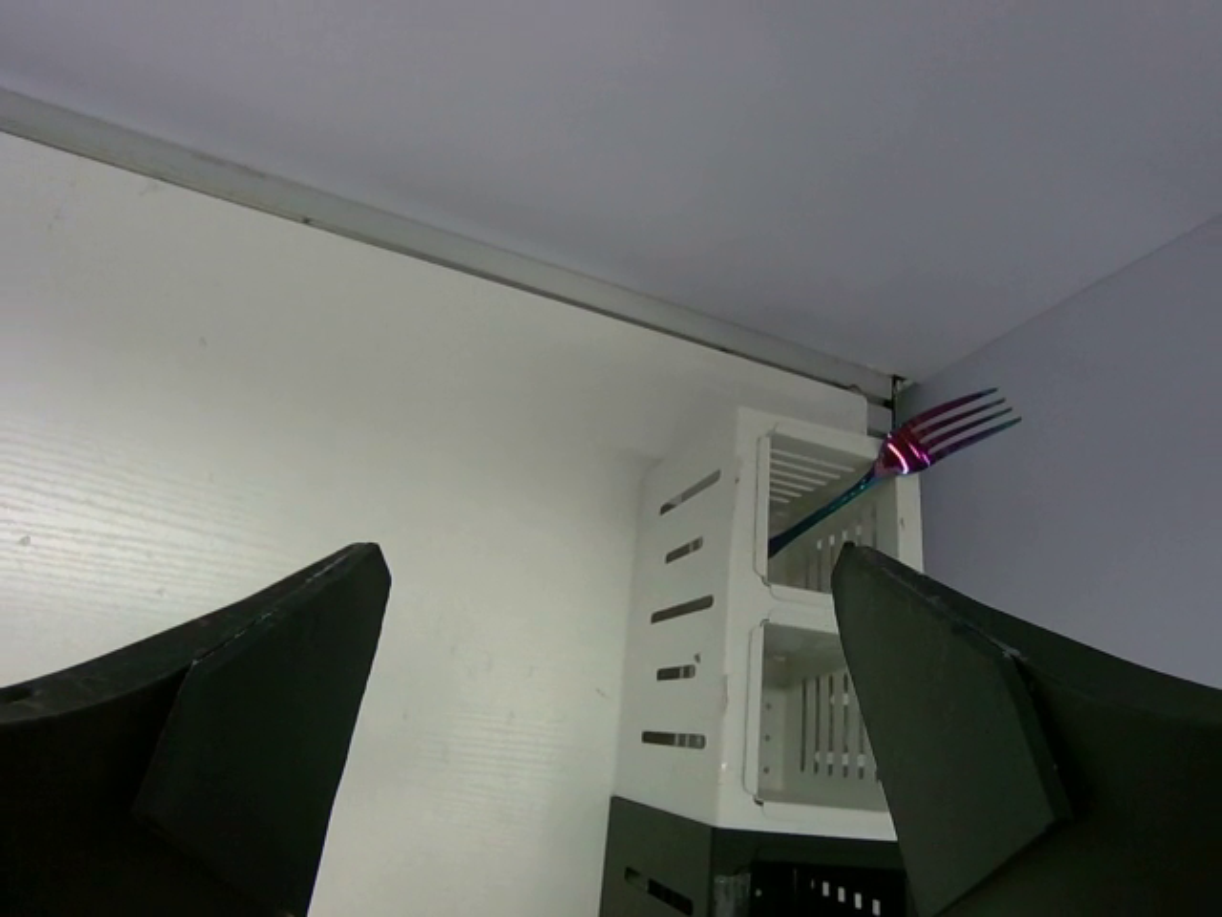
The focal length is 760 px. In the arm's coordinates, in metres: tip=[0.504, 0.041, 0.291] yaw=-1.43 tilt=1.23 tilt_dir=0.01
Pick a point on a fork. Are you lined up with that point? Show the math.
Fork: at (936, 434)
Spot straight below the gripper: (428, 669)
Error right in the picture ≈ 0.221 m
Error up in the picture ≈ 0.108 m
Picture right, in the arm's axes = (cos(yaw), sin(yaw)) = (cos(-1.43), sin(-1.43)) = (0.140, -0.990)
Picture up, in the arm's axes = (-sin(yaw), cos(yaw)) = (0.990, 0.140)
Move = error right · picture right + error up · picture up = 0.221 · (0.140, -0.990) + 0.108 · (0.990, 0.140) = (0.138, -0.204) m
Goal = tip + move = (0.504, 0.041) + (0.138, -0.204) = (0.642, -0.163) m
Distance to move = √(0.138² + (-0.204)²) = 0.246 m
Lined up (within 0.02 m)? 0.246 ≥ 0.02, so no
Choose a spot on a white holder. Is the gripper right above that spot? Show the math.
White holder: at (695, 631)
Spot straight below the gripper: (428, 669)
Error right in the picture ≈ 0.112 m
Error up in the picture ≈ 0.014 m
Picture right, in the arm's axes = (cos(yaw), sin(yaw)) = (cos(-1.43), sin(-1.43)) = (0.140, -0.990)
Picture up, in the arm's axes = (-sin(yaw), cos(yaw)) = (0.990, 0.140)
Move = error right · picture right + error up · picture up = 0.112 · (0.140, -0.990) + 0.014 · (0.990, 0.140) = (0.030, -0.109) m
Goal = tip + move = (0.504, 0.041) + (0.030, -0.109) = (0.534, -0.068) m
Distance to move = √(0.030² + (-0.109)²) = 0.113 m
Lined up (within 0.02 m)? 0.113 ≥ 0.02, so no
